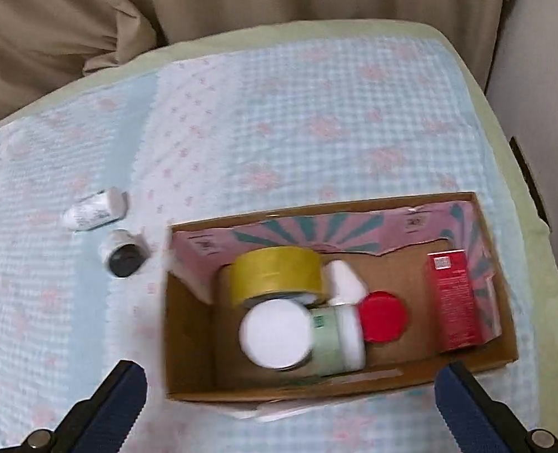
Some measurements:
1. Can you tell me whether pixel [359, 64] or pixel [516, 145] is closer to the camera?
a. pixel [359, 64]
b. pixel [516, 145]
a
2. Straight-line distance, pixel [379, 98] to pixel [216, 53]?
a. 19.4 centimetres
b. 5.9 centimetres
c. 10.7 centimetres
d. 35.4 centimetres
d
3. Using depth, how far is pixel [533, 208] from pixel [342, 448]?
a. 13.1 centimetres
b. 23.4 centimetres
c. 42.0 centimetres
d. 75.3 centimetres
c
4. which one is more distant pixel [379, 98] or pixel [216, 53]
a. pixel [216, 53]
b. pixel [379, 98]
a
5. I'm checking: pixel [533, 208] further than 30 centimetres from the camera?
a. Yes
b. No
a
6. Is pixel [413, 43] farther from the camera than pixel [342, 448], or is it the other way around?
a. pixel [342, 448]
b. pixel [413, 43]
b
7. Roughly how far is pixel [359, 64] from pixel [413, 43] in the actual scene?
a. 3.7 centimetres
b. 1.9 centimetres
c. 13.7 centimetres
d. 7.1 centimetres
c
